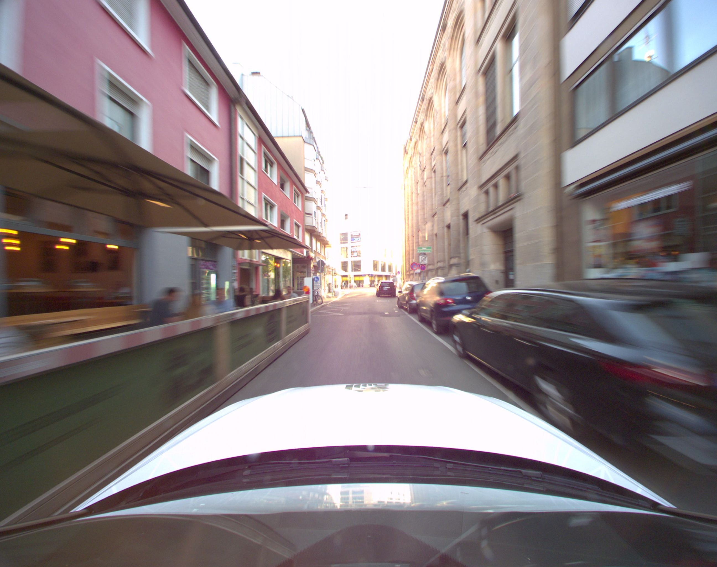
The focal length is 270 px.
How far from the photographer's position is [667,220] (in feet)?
24.4

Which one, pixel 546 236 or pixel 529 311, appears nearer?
pixel 529 311

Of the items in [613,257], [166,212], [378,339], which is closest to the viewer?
[166,212]

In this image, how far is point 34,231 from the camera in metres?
5.05

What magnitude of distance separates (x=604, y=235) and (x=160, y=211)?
11.0m

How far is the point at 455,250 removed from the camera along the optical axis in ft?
55.8

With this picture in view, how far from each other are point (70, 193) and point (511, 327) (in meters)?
6.29

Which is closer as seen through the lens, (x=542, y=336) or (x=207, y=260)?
(x=542, y=336)

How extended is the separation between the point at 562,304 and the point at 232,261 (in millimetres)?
11894

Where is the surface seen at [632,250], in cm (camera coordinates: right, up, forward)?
(644, 75, 643)

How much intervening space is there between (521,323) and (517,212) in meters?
7.44

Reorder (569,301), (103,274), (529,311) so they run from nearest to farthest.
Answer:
(569,301) < (529,311) < (103,274)

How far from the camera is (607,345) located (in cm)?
221

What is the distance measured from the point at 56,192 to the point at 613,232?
1210cm

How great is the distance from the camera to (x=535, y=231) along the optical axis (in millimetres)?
8322

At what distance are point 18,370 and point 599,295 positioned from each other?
4.23 metres

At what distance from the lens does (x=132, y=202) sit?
14.5ft

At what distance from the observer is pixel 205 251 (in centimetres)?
1063

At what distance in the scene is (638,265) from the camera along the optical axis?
6834 millimetres

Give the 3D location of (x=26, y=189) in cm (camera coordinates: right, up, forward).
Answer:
(-428, 116, 341)

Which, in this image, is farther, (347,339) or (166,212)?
(347,339)

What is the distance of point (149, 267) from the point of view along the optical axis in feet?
24.6

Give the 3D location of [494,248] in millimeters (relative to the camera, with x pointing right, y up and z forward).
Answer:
(5821, 1476, 11914)
